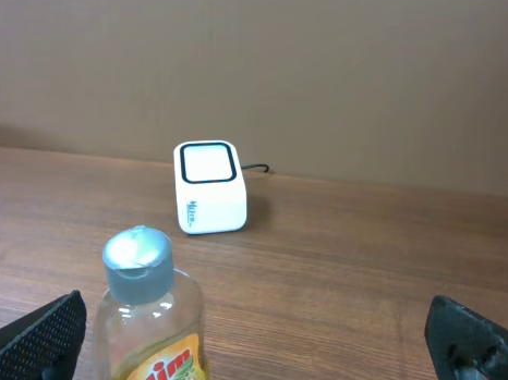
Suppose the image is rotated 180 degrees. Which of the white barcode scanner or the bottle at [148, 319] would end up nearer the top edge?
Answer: the bottle
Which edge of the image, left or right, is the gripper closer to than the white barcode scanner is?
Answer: right
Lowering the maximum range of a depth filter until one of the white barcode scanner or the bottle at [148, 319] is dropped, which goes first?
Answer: the white barcode scanner
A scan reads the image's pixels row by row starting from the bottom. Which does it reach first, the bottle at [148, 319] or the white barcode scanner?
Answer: the bottle
